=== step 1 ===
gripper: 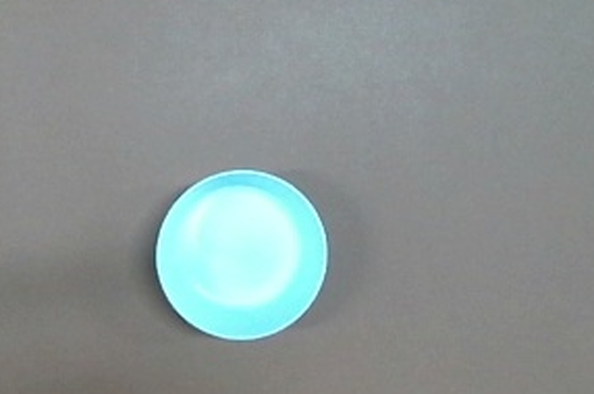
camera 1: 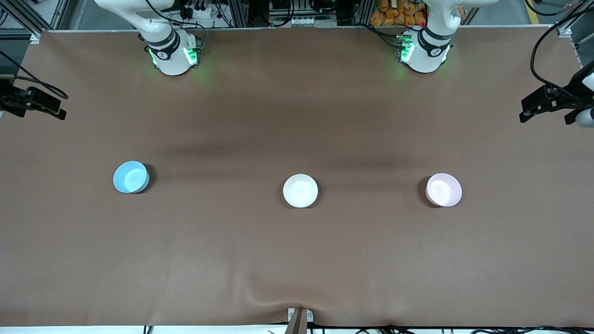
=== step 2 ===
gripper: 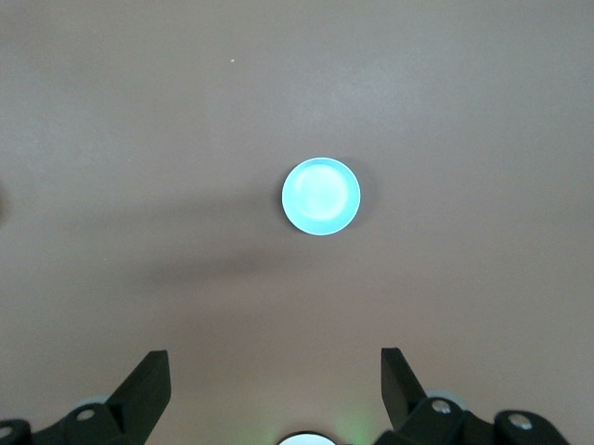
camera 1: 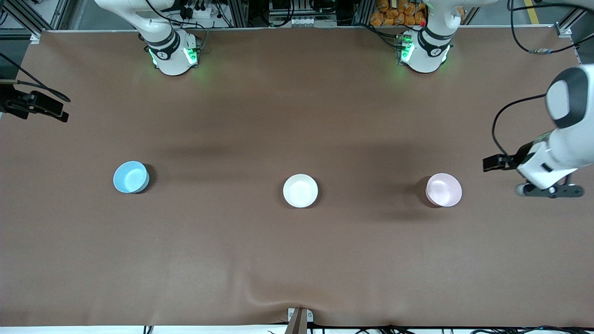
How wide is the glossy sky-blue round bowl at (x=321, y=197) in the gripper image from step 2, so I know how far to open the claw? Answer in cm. 12.5
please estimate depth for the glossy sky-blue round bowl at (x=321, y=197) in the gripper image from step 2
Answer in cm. 59.1
